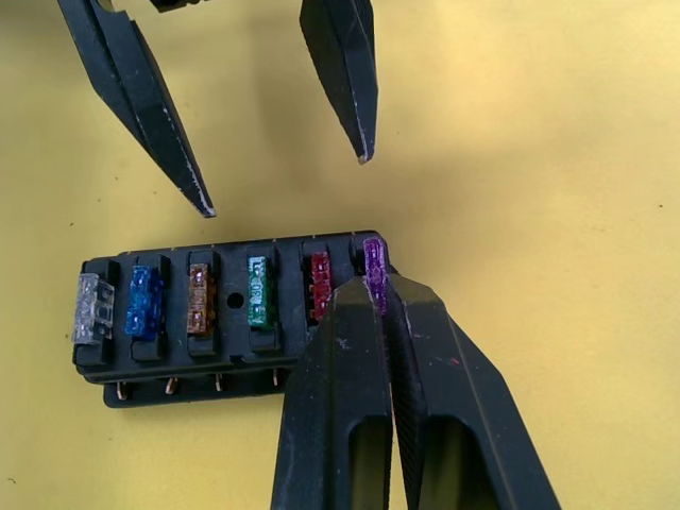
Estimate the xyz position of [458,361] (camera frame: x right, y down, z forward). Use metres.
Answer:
(0.019, 0.017, 0.066)

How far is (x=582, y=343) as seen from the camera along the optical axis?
0.459 ft

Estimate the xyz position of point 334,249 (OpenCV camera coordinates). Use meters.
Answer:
(-0.002, -0.001, 0.126)

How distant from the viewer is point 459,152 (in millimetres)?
166

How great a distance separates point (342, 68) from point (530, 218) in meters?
0.09

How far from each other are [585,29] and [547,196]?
0.291 ft

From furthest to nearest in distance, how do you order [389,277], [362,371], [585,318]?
[585,318], [389,277], [362,371]

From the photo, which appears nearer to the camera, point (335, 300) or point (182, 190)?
point (335, 300)

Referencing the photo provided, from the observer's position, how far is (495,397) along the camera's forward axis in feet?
0.20

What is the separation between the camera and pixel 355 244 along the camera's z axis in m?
0.12

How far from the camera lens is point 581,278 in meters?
0.15

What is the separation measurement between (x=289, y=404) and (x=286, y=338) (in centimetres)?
5.3

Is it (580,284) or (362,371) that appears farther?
(580,284)

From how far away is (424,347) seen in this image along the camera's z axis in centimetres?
6.8

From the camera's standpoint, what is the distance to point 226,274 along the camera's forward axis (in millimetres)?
122

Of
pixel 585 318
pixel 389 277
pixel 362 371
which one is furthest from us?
pixel 585 318

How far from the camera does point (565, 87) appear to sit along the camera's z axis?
175 millimetres

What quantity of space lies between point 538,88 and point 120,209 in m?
0.18

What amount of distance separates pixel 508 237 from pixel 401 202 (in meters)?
0.04

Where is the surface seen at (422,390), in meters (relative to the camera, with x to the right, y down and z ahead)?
(0.012, 0.020, 0.061)

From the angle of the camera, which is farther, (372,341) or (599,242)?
(599,242)

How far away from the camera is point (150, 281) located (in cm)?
11.7

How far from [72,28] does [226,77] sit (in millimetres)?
81
